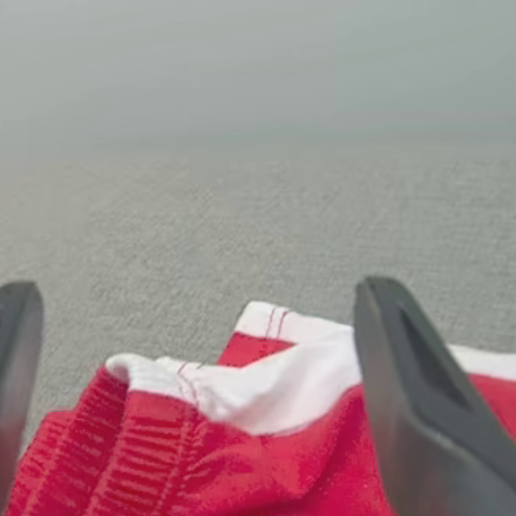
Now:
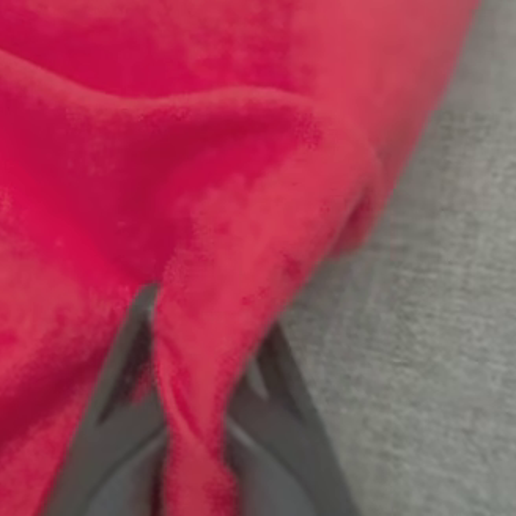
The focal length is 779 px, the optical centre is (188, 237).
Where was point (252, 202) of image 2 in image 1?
out of view
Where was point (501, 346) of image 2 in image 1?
out of view
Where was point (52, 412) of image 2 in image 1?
out of view
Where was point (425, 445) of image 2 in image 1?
out of view
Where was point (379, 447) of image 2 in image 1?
out of view
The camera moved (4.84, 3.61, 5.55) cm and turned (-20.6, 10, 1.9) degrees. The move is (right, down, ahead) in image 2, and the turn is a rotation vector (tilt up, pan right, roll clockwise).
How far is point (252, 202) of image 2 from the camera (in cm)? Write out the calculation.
Match in image 1: out of view, so can't triangulate
Depth ≈ 9.5 cm
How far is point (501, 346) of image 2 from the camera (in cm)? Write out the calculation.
Match in image 1: out of view, so can't triangulate
Depth ≈ 10.8 cm
